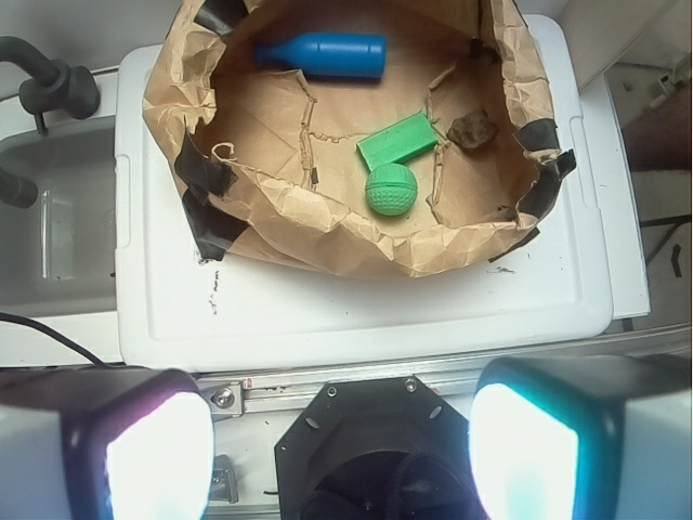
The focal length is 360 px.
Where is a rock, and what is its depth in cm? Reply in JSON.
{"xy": [472, 130], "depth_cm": 28.0}
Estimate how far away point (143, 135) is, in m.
0.31
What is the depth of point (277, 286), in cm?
29.6
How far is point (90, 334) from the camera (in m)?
0.31
